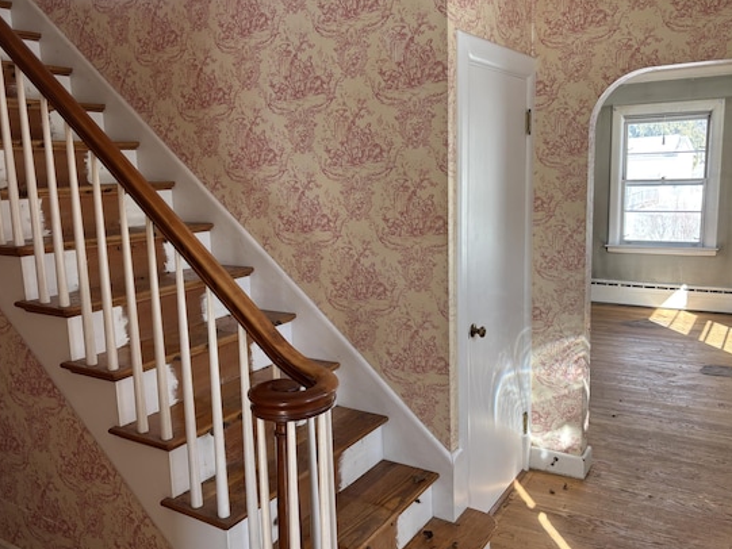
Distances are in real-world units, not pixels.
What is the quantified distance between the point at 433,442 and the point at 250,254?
1121mm

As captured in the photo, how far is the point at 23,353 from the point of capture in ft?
7.49

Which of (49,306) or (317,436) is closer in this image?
(317,436)

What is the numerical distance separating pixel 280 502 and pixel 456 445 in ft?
4.11

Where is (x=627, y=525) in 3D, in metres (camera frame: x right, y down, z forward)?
(1.15, 1.11, 2.81)

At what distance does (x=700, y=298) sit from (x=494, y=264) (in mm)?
5165

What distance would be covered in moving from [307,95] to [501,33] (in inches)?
34.0

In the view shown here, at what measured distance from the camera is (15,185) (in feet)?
6.72

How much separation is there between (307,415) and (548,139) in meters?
2.19

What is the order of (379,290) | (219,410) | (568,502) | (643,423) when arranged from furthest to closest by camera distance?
(643,423), (568,502), (379,290), (219,410)

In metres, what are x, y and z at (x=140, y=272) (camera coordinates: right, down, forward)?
(-0.95, -0.01, 2.66)

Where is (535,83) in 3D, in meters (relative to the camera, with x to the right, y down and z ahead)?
(0.80, -0.91, 3.03)

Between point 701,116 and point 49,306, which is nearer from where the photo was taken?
point 49,306

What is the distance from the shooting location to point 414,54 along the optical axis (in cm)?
229

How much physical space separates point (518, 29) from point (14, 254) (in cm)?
224

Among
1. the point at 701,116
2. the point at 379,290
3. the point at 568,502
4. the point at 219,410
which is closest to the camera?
the point at 219,410

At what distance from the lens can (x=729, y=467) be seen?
10.9ft

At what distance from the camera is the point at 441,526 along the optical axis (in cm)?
249

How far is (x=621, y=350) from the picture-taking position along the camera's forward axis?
217 inches

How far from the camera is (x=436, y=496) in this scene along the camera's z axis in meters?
2.51

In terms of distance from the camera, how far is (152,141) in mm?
2993

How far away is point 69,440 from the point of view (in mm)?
2259
